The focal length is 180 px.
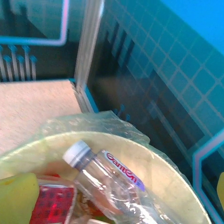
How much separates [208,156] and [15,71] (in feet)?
2.06

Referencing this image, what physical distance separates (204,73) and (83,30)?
1.496 feet

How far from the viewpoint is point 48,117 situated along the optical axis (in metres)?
0.59

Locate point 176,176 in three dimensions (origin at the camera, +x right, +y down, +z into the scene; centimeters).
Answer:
(8.1, 8.1, 22.3)

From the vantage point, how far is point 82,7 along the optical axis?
1.816 feet

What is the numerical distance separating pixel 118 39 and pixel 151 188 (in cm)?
38.1

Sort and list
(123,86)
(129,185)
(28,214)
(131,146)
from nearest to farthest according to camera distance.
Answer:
1. (28,214)
2. (129,185)
3. (131,146)
4. (123,86)

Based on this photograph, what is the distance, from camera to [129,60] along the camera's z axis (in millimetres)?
459

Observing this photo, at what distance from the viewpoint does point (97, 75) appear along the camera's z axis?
2.104 feet

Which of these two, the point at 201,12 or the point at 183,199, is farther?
the point at 201,12

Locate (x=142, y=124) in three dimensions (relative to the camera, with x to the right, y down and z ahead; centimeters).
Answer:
(7.4, 3.1, 44.7)

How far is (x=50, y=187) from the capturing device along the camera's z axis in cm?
18.9

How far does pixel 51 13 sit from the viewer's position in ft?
1.76

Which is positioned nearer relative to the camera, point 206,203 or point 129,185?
point 129,185

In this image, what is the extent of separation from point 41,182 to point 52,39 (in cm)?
52.3

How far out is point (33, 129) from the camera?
55.0 cm

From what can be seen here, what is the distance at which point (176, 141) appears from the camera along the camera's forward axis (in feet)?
1.14
